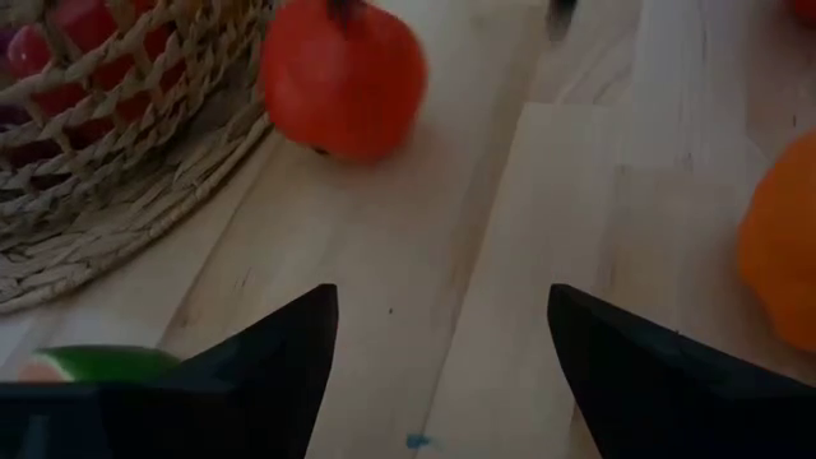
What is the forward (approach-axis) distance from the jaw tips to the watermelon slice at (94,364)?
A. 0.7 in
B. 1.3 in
B
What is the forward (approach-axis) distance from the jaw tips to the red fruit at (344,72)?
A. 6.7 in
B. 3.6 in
B
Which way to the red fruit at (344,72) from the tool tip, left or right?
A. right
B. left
B
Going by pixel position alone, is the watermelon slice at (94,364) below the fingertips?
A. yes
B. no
A
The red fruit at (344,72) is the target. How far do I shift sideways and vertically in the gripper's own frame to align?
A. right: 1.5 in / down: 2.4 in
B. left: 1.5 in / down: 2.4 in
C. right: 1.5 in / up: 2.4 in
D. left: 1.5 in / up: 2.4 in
D
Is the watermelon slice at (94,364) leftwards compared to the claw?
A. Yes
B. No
A
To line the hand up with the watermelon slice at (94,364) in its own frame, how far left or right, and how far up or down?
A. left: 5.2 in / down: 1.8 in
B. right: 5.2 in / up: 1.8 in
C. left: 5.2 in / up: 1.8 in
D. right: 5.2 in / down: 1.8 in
A
